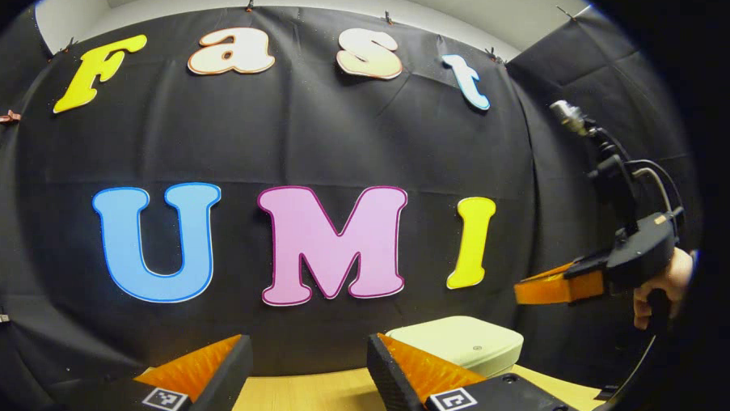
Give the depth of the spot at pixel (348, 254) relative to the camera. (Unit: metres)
0.592 metres from the camera.
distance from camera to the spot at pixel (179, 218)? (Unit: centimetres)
45.5 centimetres.
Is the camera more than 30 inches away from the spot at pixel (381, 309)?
no
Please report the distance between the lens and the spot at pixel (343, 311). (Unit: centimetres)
The spot at pixel (343, 311) sits about 59.1 centimetres away.
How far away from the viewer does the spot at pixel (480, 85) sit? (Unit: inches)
It's roughly 31.3 inches from the lens.
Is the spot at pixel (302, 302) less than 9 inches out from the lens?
no
